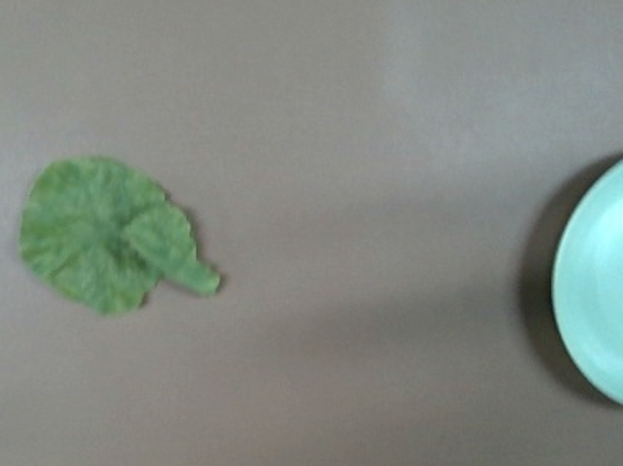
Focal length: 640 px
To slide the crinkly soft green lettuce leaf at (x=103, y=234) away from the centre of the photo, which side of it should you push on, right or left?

right

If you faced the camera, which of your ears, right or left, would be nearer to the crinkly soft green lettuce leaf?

right

